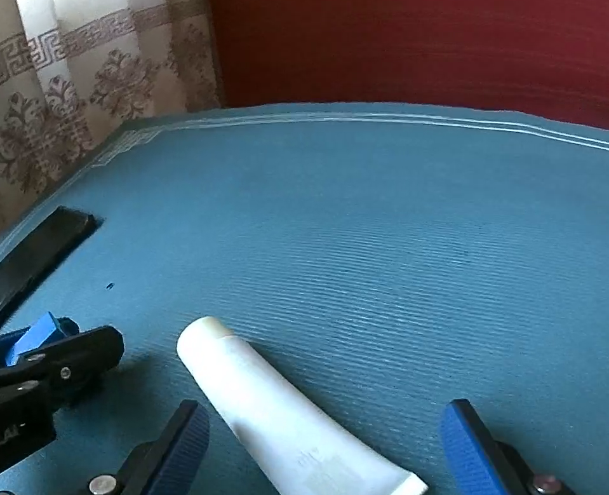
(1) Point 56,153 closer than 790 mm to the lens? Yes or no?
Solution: yes
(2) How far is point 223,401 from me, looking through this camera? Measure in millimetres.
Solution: 122
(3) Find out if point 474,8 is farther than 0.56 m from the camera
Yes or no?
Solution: yes
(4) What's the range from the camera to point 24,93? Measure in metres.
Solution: 0.329
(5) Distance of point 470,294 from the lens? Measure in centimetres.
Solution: 15.9
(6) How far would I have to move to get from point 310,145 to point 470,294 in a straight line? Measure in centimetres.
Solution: 18.3
